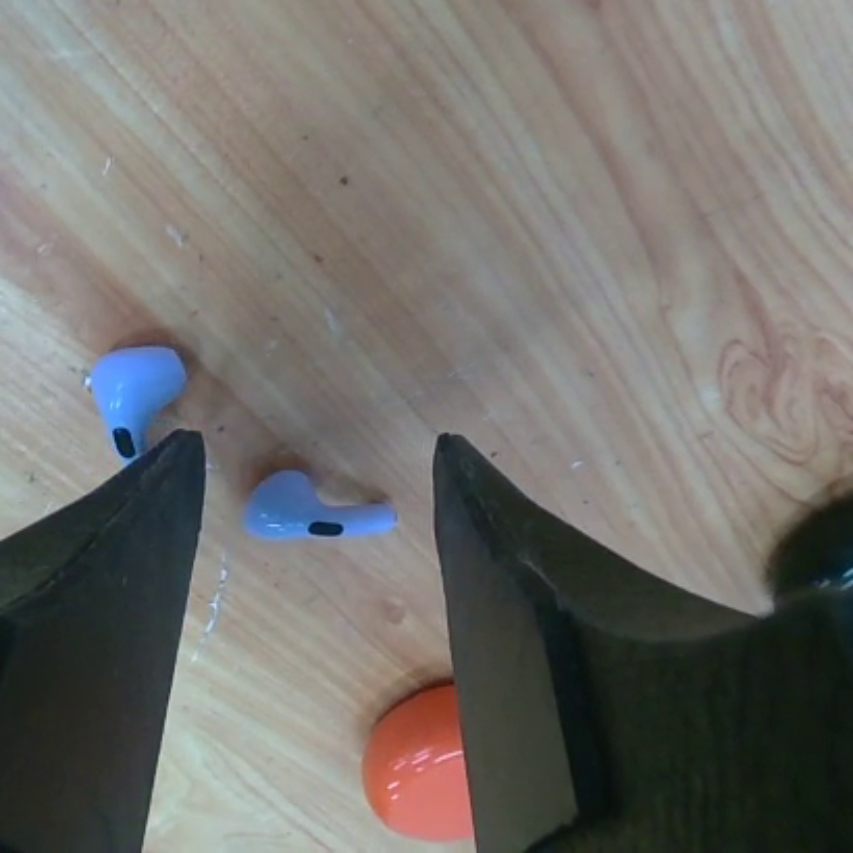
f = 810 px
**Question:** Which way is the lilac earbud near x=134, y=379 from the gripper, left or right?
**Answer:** left

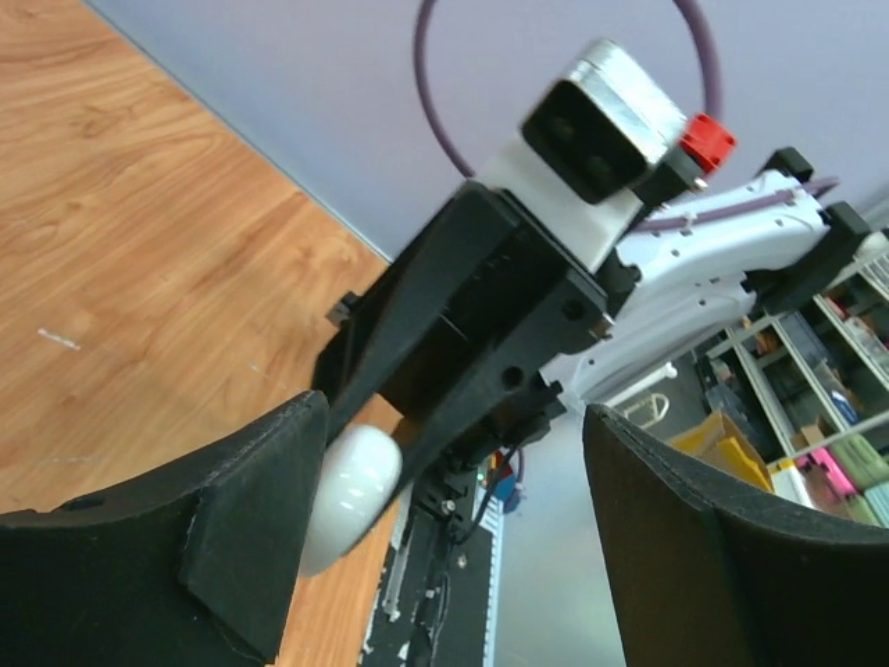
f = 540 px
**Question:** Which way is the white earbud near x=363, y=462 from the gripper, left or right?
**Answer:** left

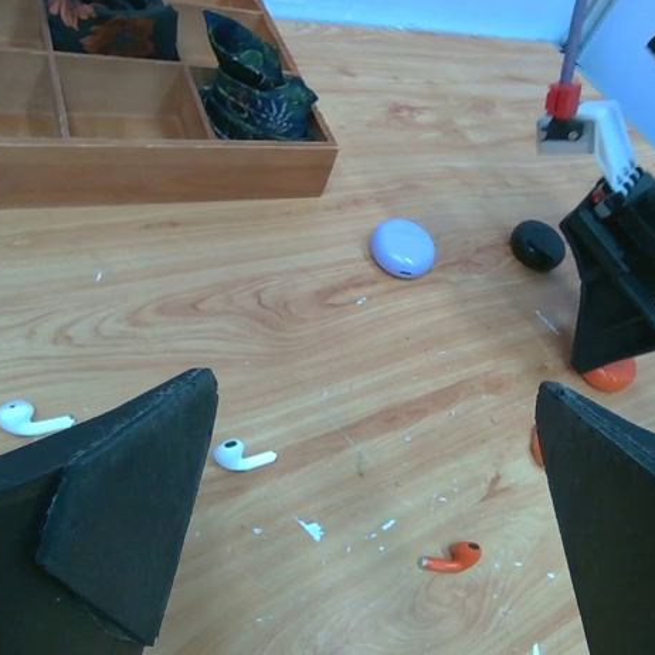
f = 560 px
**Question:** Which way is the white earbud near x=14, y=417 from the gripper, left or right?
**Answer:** left

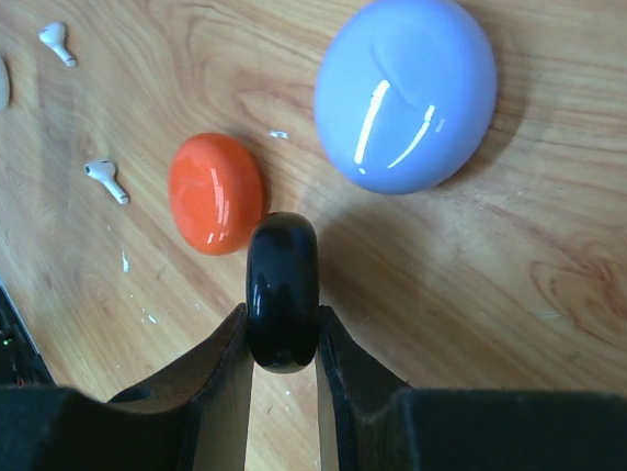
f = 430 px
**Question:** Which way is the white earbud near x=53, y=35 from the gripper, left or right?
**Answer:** left

